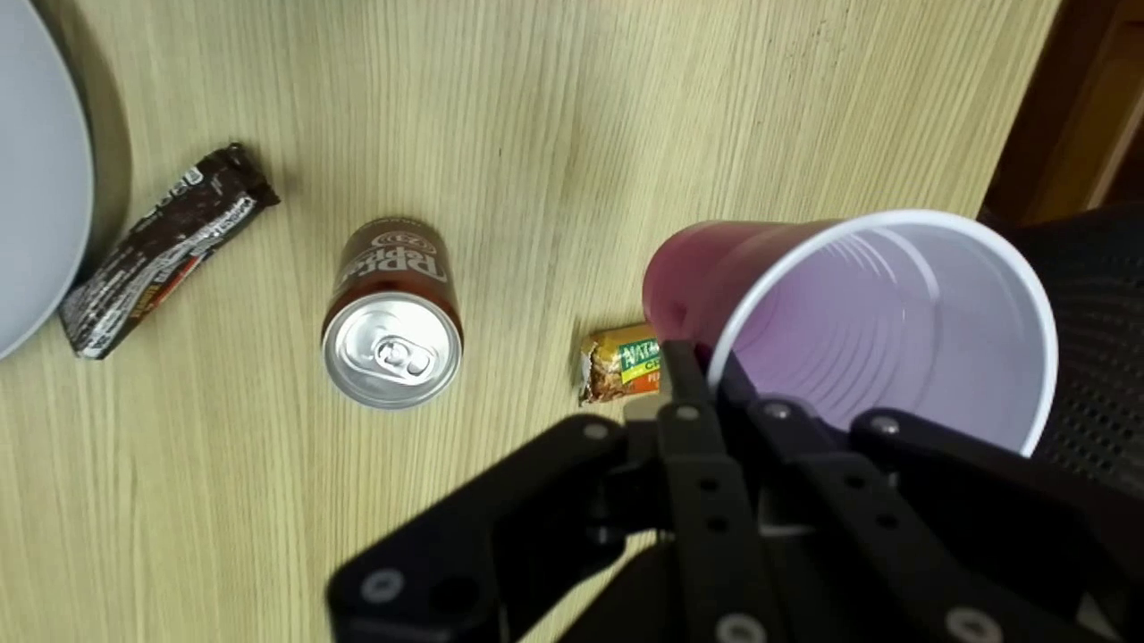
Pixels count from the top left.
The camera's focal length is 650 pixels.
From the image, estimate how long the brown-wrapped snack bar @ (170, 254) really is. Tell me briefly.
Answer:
Probably 12.5 centimetres.
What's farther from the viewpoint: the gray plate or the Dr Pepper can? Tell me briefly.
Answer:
I'd go with the gray plate.
